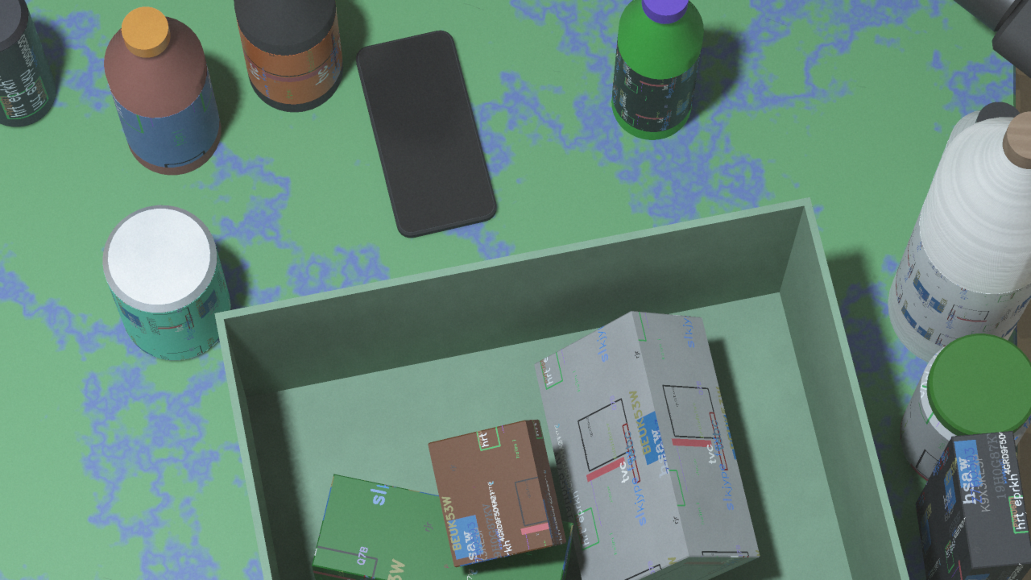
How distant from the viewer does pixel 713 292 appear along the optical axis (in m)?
1.925

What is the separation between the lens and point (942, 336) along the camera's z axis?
188.8 centimetres

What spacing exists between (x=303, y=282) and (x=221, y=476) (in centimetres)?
14.7

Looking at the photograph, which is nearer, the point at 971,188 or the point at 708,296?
the point at 971,188

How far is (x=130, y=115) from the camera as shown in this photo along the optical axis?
1896 mm

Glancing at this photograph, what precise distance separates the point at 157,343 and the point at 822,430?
1.462 feet

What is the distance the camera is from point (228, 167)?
1.987 meters

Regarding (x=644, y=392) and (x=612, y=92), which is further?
(x=612, y=92)

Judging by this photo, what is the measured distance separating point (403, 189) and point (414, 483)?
20.9 centimetres

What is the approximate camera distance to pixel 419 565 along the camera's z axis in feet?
5.912

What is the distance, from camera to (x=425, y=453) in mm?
1918

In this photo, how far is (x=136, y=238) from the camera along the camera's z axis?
1.852 metres

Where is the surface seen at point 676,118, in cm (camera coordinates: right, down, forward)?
(11.1, -11.8, 197.0)

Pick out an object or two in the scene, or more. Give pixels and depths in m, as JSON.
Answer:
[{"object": "bottle", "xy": [163, 93], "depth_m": 1.864}, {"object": "jar", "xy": [966, 397], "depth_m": 1.806}]

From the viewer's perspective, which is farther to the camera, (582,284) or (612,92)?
(612,92)

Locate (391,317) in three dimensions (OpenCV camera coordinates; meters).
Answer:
(-0.079, 0.018, 1.836)

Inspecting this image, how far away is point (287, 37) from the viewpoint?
1888 mm

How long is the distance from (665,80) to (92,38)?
418 millimetres
